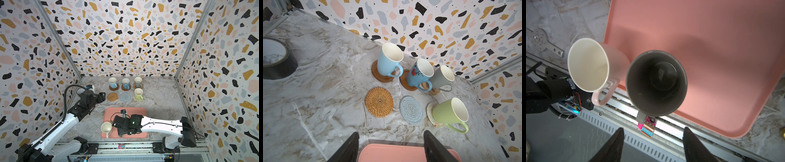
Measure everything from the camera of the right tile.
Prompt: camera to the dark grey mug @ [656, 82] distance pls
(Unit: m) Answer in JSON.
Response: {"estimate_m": 0.228}

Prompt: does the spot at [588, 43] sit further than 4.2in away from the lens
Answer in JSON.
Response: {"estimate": true}

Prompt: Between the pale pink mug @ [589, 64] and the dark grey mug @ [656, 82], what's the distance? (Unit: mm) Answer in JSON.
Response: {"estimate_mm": 148}

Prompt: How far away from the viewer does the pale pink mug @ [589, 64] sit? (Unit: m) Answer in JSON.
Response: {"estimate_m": 0.182}

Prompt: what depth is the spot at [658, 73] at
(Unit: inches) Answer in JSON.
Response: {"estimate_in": 8.8}

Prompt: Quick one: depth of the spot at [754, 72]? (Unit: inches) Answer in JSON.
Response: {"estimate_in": 7.2}

